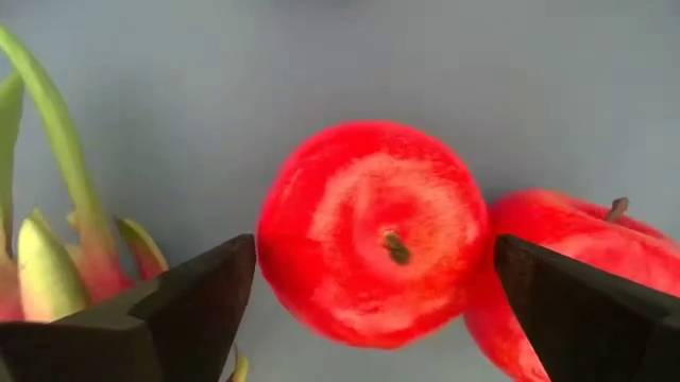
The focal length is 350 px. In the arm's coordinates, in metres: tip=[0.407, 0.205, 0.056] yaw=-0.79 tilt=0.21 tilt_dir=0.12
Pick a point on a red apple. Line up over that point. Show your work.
Red apple: at (372, 233)
Where the gripper would land: (374, 254)
Gap right in the picture ~ -0.004 m
Gap up in the picture ~ 0.011 m
Picture right, in the arm's axes = (cos(yaw), sin(yaw)) = (cos(-0.79), sin(-0.79)) = (0.704, -0.710)
Picture up, in the arm's axes = (-sin(yaw), cos(yaw)) = (0.710, 0.704)
Move = gap right * picture right + gap up * picture up = -0.004 * (0.704, -0.710) + 0.011 * (0.710, 0.704) = (0.005, 0.011) m
New position = tip + move = (0.407, 0.205) + (0.005, 0.011) = (0.412, 0.216) m
Distance to move = sqrt(0.005**2 + 0.011**2) = 0.012 m
Lined up already (within 0.02 m)? 0.012 < 0.02, so yes
